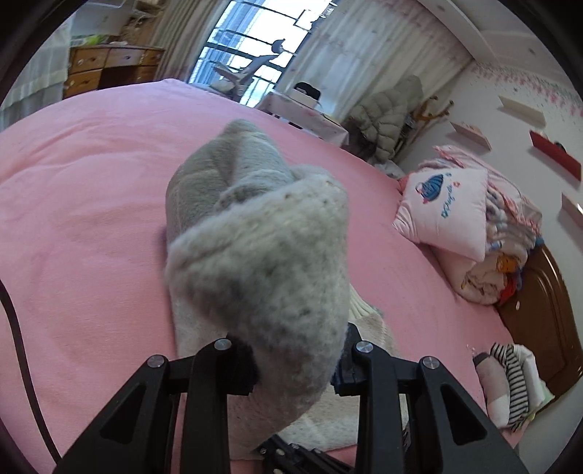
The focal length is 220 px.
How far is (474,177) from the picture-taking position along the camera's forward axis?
599 millimetres

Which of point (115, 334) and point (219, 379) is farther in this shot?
point (115, 334)

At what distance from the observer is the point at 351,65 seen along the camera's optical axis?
5.062ft

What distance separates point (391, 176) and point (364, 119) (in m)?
0.58

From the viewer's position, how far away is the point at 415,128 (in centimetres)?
172.3

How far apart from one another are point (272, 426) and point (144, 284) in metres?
0.18

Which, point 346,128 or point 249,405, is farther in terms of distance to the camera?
point 346,128

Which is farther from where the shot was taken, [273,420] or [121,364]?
[121,364]

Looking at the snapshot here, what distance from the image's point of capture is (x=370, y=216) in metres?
0.70

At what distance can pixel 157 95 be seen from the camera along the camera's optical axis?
592mm

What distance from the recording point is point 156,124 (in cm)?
43.2

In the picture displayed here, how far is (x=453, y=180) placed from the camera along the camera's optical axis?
646 mm

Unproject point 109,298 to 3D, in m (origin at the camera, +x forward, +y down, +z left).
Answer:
(0.159, 0.047, 0.172)

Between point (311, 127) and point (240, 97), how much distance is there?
626mm

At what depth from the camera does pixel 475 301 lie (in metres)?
0.78

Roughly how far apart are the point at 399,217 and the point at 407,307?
482mm

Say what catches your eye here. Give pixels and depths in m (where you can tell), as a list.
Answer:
- wooden headboard [539,320]
- small table [302,112]: 1.379 m
- window [255,44]
- dresser [109,65]

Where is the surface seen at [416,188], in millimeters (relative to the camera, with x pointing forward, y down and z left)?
(779, -239, -506)
